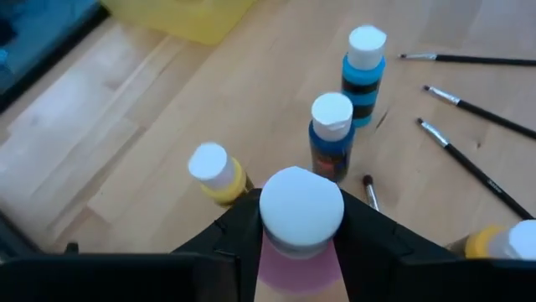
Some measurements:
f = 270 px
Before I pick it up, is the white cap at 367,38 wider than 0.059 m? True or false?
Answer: False.
